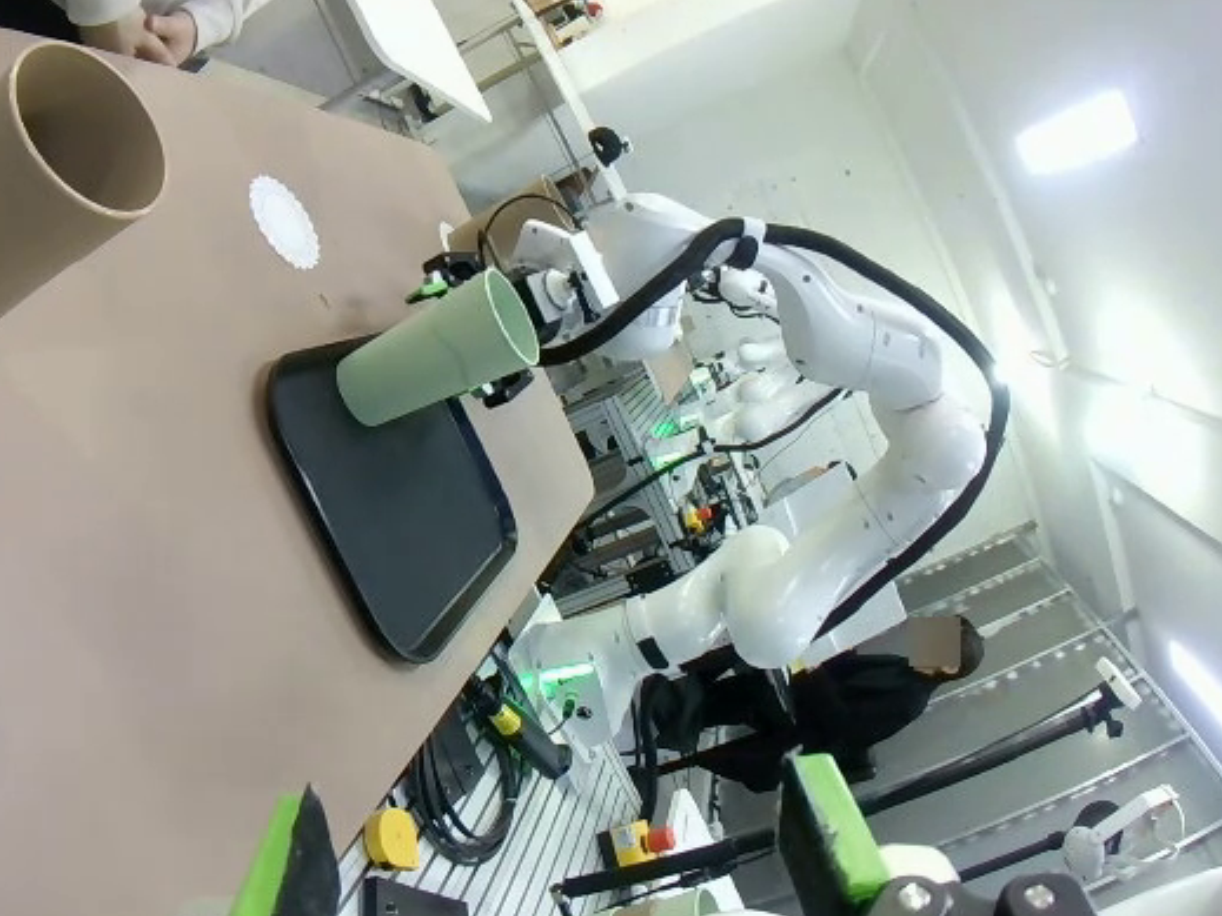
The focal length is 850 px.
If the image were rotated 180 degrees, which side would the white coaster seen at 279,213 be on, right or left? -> Right.
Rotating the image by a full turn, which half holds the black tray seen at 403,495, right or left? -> Left.
